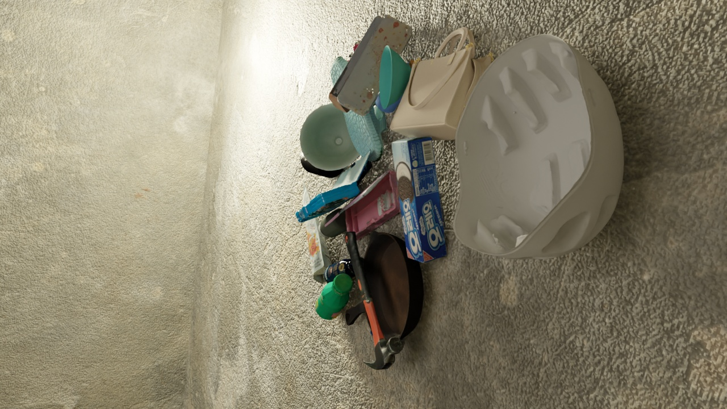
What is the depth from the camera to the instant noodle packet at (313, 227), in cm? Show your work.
Edge pixels: (304, 184), (322, 283)
Actual size across the view: about 27.9 cm
Size in the image = sqrt((322 - 304)^2 + (283 - 184)^2) = 101 px
Focal length: about 520 px
Distance = focal length * actual size / size in the image = 520 * 27.9 / 101 = 143.6 cm
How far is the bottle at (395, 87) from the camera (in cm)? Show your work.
Edge pixels: (396, 53), (388, 113)
Actual size across the view: about 12.9 cm
Size in the image = sqrt((396 - 388)^2 + (113 - 53)^2) = 61 px
Distance = focal length * actual size / size in the image = 520 * 12.9 / 61 = 110.0 cm
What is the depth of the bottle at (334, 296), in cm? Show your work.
Edge pixels: (347, 274), (322, 318)
Actual size across the view: about 12.2 cm
Size in the image = sqrt((347 - 322)^2 + (318 - 274)^2) = 51 px
Distance = focal length * actual size / size in the image = 520 * 12.2 / 51 = 124.4 cm
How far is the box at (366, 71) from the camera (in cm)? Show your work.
Edge pixels: (395, 19), (345, 108)
Actual size across the view: about 22.4 cm
Size in the image = sqrt((395 - 345)^2 + (108 - 19)^2) = 102 px
Distance = focal length * actual size / size in the image = 520 * 22.4 / 102 = 114.2 cm
